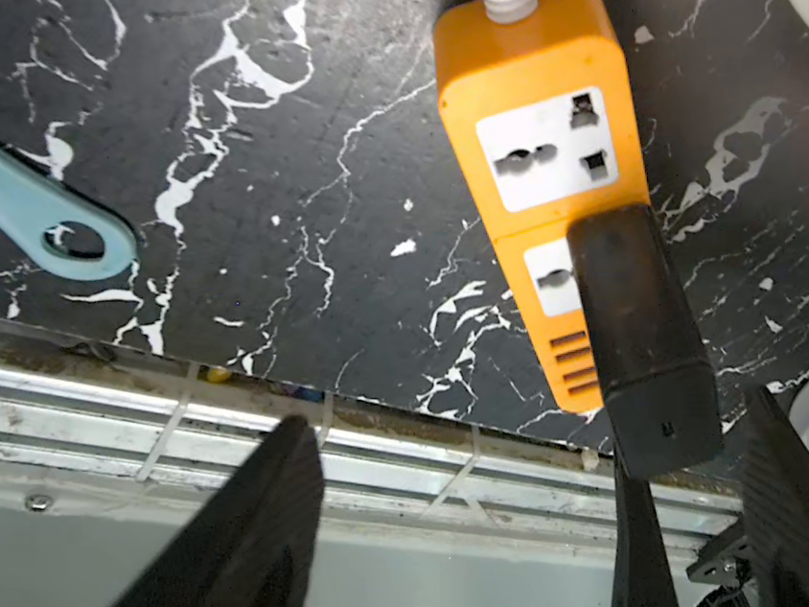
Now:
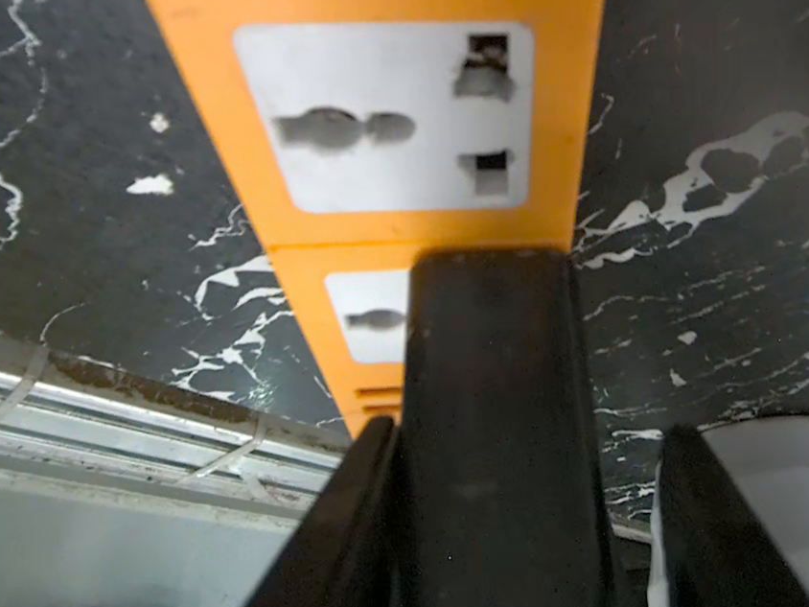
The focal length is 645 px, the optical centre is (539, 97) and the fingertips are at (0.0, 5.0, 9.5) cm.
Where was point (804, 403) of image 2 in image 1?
out of view
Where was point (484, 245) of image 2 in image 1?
[602, 210]
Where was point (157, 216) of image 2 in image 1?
[407, 269]
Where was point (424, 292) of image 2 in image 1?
[577, 248]
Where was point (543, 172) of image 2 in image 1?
[622, 159]
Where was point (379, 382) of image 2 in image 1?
[565, 329]
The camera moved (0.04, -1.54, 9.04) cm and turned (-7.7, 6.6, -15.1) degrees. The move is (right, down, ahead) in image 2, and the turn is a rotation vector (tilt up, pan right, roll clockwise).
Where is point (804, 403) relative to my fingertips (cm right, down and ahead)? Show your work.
In image 1: out of view, so can't triangulate
Estimated depth: about 24.8 cm
Right of the camera: about 10.2 cm
Down from the camera: about 11.0 cm
From the fingertips = (right, down, depth) - fingertips = (10.2, 11.0, 24.8) - (0.0, 5.0, 9.5) = (10.2, 6.0, 15.3) cm
Would closing now pinch that exact spot? no
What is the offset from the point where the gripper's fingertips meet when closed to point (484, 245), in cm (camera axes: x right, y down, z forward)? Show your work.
In image 1: (602, 210)
Lens distortion: small
Without the rotation = (602, 210) rotated by (7.7, -6.6, 15.1) degrees = (508, 125)
Shift in y = 125 - 245 = -120 px
Pixels from centre = 125 - 97 = 28 px
Depth = (focal length * move down - pixels from centre * move ahead) / shift = (645 * (-1.54) - 28 * 9.04) / (-120) = (-993.3 - 253.12) / (-120) = -1246.42 / (-120) = 10.4 cm
Right of the camera: about -0.9 cm
Down from the camera: about 2.2 cm
From the fingertips = (right, down, depth) - fingertips = (-0.9, 2.2, 10.4) - (0.0, 5.0, 9.5) = (-0.9, -2.8, 0.9) cm
Would closing now pinch that exact spot? no
